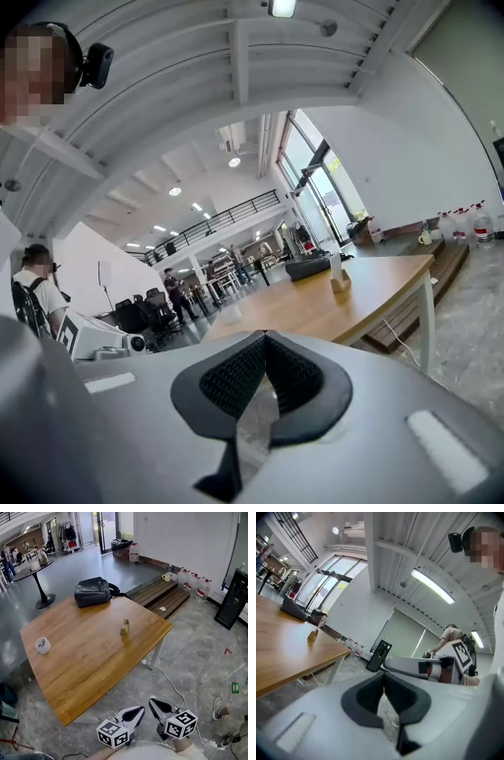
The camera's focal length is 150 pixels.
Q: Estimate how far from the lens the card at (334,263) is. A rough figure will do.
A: 0.5 m
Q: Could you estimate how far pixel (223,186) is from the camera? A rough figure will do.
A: 6.4 m
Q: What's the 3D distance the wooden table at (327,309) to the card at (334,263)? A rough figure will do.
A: 0.2 m
